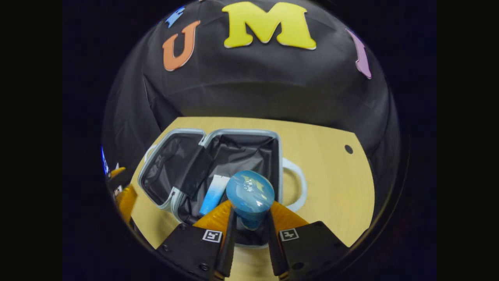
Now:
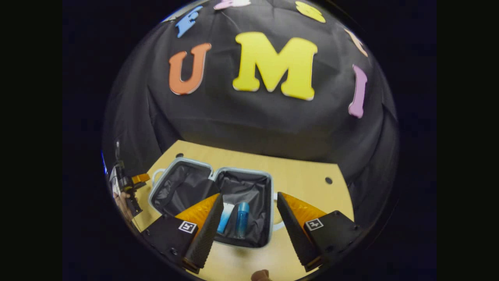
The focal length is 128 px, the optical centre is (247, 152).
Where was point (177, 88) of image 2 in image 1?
[171, 65]
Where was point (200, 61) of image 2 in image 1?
[190, 36]
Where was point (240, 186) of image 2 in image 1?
[239, 153]
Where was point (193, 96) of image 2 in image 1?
[186, 67]
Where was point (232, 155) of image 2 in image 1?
[232, 121]
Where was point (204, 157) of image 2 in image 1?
[202, 127]
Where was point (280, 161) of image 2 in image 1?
[287, 124]
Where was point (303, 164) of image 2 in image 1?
[314, 128]
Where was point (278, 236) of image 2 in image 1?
hidden
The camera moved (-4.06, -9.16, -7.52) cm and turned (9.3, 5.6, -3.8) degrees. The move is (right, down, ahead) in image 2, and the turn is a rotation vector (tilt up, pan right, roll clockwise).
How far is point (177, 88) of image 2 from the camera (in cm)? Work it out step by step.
In image 1: (171, 65)
Lens distortion: too large to triangulate
Estimated depth ~ 48.6 cm
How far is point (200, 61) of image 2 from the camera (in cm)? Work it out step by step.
In image 1: (190, 36)
Lens distortion: too large to triangulate
Estimated depth ~ 41.8 cm
